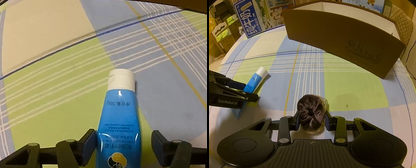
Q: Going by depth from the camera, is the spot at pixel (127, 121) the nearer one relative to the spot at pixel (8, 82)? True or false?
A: True.
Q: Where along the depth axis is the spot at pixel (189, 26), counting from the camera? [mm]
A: Roughly 234mm.
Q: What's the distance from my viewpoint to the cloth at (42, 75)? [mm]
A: Roughly 211mm.
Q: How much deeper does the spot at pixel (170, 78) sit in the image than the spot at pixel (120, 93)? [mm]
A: Roughly 29mm.
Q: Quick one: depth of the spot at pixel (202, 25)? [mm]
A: Roughly 234mm.
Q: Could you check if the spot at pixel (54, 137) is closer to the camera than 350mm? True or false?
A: True.
